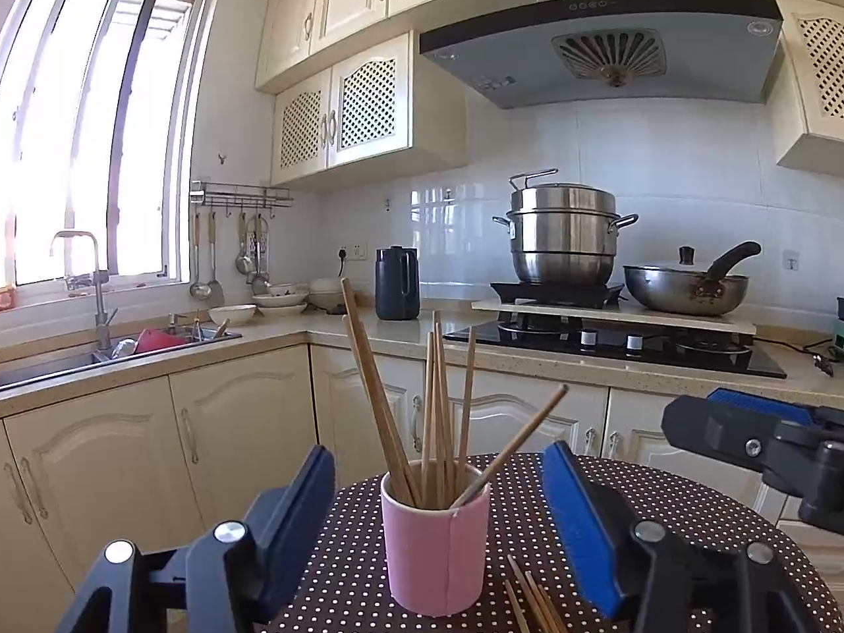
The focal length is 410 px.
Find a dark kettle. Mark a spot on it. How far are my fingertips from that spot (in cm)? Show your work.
Where the fingertips would meet: at (435, 453), depth ≈ 13.1 cm
Dark kettle: at (398, 283), depth ≈ 124.6 cm
Forward = object depth − fingertip depth = 124.6 − 13.1 = 111.5 cm
Right of the fingertips ≈ -11.7 cm
Down from the fingertips ≈ -23.3 cm
Straight-line distance = √(forward² + right² + down²) = √(111.5² + (-11.7)² + (-23.3)²) = 114.5 cm
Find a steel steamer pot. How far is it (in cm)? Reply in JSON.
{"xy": [566, 237], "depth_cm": 88.8}
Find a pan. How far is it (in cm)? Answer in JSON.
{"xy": [688, 286], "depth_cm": 70.5}
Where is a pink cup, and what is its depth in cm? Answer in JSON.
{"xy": [435, 556], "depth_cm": 26.1}
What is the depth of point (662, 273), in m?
0.752
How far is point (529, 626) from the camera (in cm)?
25.8
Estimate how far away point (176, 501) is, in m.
0.789
